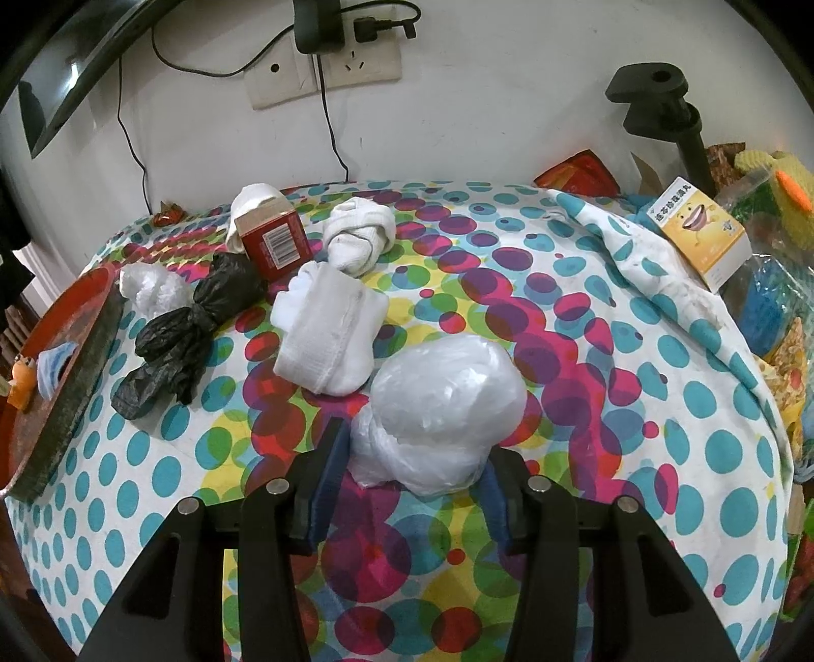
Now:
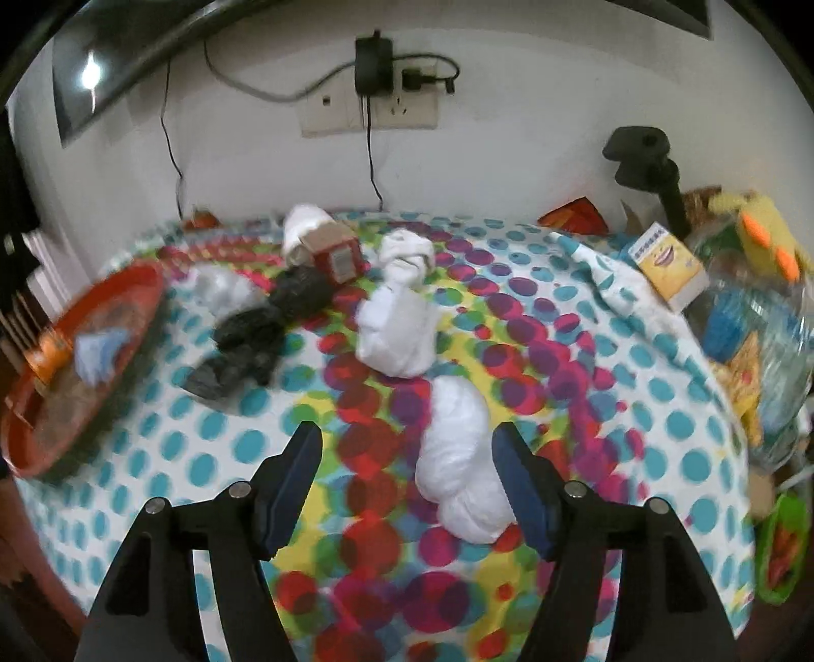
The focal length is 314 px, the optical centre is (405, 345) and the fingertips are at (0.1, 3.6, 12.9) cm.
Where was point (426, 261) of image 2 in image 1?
[382, 234]
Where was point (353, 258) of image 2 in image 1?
[293, 238]
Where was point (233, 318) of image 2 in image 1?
[152, 323]
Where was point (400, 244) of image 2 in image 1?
[348, 214]
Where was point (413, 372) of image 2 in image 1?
[340, 389]
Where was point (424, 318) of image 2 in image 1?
[349, 314]
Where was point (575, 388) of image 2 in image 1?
[584, 406]
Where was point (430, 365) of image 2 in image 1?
[368, 376]
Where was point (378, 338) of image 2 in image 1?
[287, 345]
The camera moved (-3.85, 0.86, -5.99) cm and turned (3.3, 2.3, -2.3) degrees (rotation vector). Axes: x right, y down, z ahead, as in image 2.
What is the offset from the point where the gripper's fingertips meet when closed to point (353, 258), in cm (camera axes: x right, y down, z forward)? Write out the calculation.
Match in image 1: (293, 238)
Lens distortion: too large to triangulate
Estimated depth ≈ 26.2 cm
Right of the camera ≈ -4.5 cm
Down from the camera ≈ -7.5 cm
From the fingertips = (right, down, depth) − fingertips = (-4.5, -7.5, 26.2) − (0.1, 3.6, 12.9) = (-4.6, -11.1, 13.3) cm
Between the fingers? no
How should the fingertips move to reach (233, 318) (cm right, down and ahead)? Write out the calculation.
Match in image 1: (152, 323)
Lens distortion: too large to triangulate
Estimated depth ≈ 20.7 cm
Right of the camera ≈ -12.8 cm
Down from the camera ≈ -2.0 cm
From the fingertips = (right, down, depth) − fingertips = (-12.8, -2.0, 20.7) − (0.1, 3.6, 12.9) = (-12.9, -5.6, 7.8) cm
Between the fingers? no
